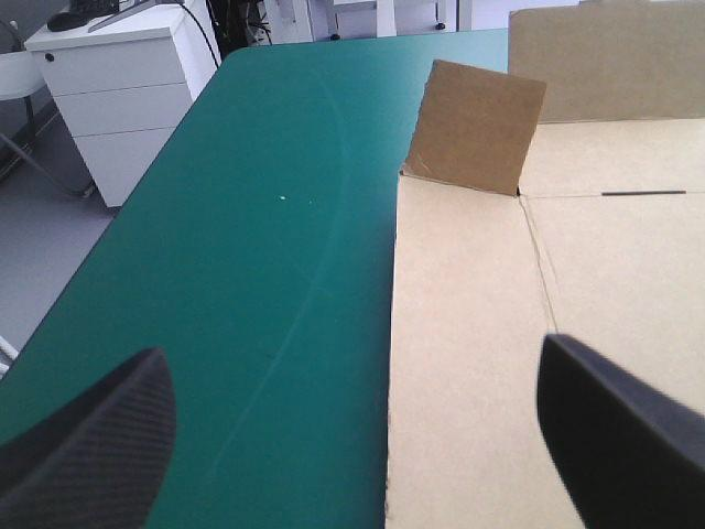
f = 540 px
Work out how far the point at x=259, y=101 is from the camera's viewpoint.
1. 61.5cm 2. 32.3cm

1. 61.5cm

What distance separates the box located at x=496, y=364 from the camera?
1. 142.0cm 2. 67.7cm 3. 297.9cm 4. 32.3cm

4. 32.3cm

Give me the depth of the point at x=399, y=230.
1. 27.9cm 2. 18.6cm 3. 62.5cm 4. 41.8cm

4. 41.8cm

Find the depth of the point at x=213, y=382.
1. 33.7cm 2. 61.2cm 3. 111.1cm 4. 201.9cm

1. 33.7cm

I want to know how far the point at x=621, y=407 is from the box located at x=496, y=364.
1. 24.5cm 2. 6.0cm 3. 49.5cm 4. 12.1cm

1. 24.5cm

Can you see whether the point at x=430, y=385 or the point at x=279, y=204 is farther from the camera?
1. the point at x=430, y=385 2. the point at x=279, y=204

2. the point at x=279, y=204

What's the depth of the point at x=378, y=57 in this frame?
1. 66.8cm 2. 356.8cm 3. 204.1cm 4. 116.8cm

1. 66.8cm

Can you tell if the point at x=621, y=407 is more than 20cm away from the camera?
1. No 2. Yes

1. No

